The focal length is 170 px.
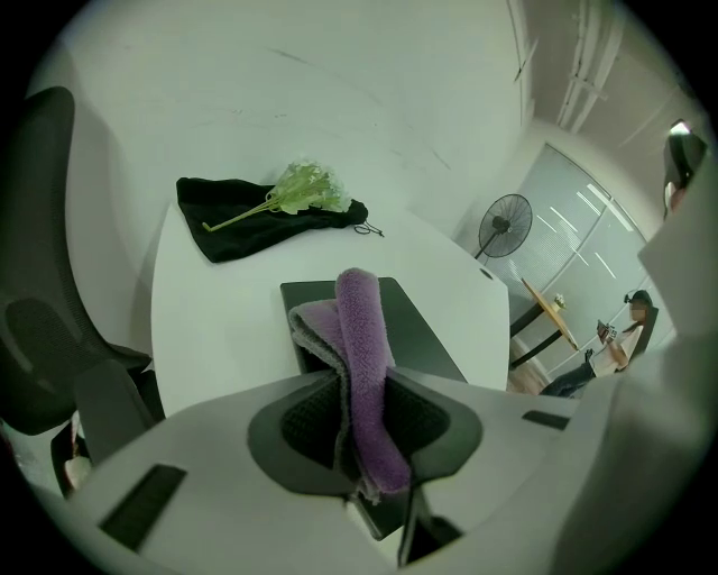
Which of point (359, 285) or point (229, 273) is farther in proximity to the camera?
point (229, 273)

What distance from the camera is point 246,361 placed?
10.8 centimetres

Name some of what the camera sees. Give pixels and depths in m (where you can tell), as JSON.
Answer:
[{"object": "notebook", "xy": [417, 338], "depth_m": 0.171}, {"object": "standing fan", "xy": [504, 226]}]

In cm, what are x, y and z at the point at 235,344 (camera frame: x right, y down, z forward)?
(-9.8, 4.4, 11.3)

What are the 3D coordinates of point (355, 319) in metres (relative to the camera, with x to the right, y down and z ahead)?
(-0.003, 0.019, 0.101)

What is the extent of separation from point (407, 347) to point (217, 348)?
0.546 feet

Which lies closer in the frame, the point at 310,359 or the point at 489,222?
the point at 310,359

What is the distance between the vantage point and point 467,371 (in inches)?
7.12

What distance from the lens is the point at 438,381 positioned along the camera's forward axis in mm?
81

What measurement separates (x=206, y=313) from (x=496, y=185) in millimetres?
2691

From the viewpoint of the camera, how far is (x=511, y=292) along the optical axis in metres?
1.875

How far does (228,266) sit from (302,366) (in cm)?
14.0

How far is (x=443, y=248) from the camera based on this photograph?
21.11 inches

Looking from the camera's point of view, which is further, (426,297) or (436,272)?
(436,272)

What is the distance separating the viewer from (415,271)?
1.046 feet

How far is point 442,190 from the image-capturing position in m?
0.915

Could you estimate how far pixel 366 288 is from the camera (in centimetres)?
10.6

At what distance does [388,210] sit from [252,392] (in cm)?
68.0
